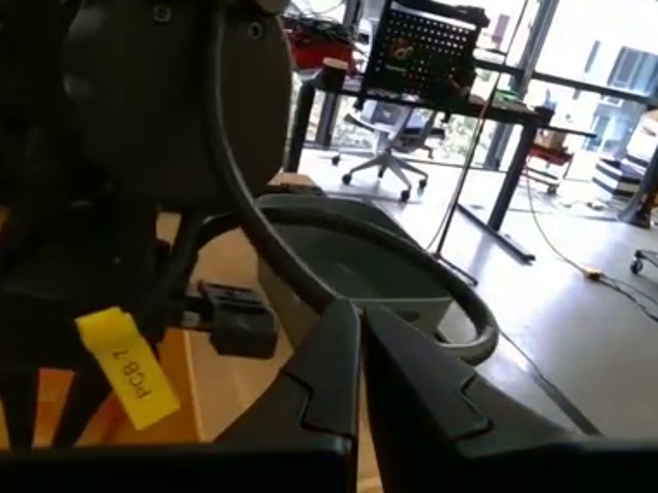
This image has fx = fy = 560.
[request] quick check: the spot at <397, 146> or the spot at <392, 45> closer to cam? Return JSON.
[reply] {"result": "spot at <392, 45>"}
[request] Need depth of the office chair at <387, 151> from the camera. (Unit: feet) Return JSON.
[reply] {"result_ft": 11.5}
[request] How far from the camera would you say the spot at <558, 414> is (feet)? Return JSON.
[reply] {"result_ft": 6.4}
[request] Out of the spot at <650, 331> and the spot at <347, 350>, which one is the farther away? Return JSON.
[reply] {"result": "spot at <650, 331>"}
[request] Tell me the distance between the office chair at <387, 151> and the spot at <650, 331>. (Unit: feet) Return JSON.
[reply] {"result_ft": 5.7}
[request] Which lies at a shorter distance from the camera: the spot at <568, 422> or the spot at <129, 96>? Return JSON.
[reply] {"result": "spot at <129, 96>"}
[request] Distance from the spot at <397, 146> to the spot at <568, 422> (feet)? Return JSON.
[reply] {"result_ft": 6.8}
